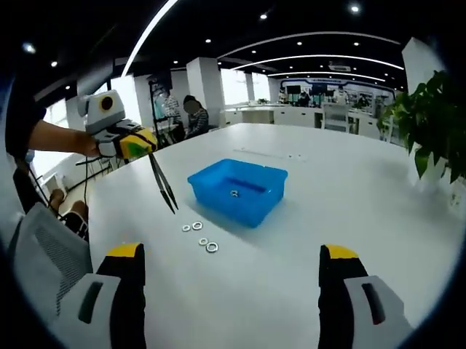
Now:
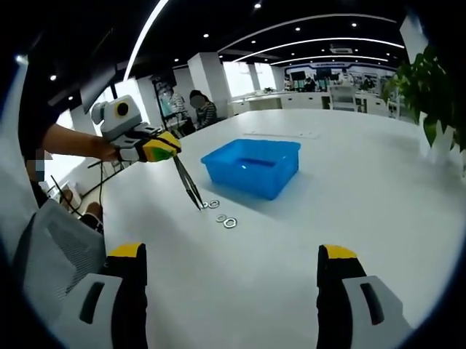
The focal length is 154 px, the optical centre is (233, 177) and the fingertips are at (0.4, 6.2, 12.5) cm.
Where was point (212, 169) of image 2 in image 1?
[198, 190]
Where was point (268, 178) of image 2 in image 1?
[252, 208]
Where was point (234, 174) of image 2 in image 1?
[220, 198]
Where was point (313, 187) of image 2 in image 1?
[296, 215]
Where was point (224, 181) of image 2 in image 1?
[209, 203]
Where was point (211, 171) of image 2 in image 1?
[197, 192]
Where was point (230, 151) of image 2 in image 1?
[217, 172]
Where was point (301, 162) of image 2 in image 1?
[287, 189]
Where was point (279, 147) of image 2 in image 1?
[267, 173]
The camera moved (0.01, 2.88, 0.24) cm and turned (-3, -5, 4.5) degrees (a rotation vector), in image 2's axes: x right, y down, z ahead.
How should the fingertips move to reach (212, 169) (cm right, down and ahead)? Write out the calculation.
Match in image 1: (198, 190)
Lens distortion: small
With the camera's turn undone = (198, 190) rotated by (3, 5, -4.5) degrees = (213, 184)
Shift in y = 184 - 169 = 15 px
Pixels from centre = 184 - 177 = 7 px
Depth = (focal length · move down - pixels from centre · move ahead) / shift = (154 · 2.88 - 7 · 0.24) / 15 = (443.52 - 1.68) / 15 = 441.84 / 15 = 29.5 cm
Right of the camera ≈ -4.0 cm
Down from the camera ≈ -1.7 cm
From the fingertips = (right, down, depth) - fingertips = (-4.0, -1.7, 29.5) - (0.4, 6.2, 12.5) = (-4.4, -7.9, 17.0) cm
Is that point where the fingertips would close? no
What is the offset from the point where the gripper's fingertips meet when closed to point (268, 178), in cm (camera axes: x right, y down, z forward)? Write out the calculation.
Match in image 1: (252, 208)
Lens distortion: small
With the camera's turn undone = (252, 208) rotated by (3, 5, -4.5) degrees = (268, 198)
Shift in y = 198 - 178 = 20 px
Pixels from centre = 198 - 177 = 21 px
Depth = (focal length · move down - pixels from centre · move ahead) / shift = (154 · 2.88 - 21 · 0.24) / 20 = (443.52 - 5.04) / 20 = 438.48 / 20 = 21.9 cm
Right of the camera = (x - centre x) · depth / focal length = (268 - 233) · 21.9 / 154 = 5.0 cm
Down from the camera = (y - centre y) · depth / focal length = (178 - 177) · 21.9 / 154 = 0.1 cm
From the fingertips = (right, down, depth) - fingertips = (5.0, 0.1, 21.9) - (0.4, 6.2, 12.5) = (4.6, -6.1, 9.4) cm
Is that point where the fingertips would close? no
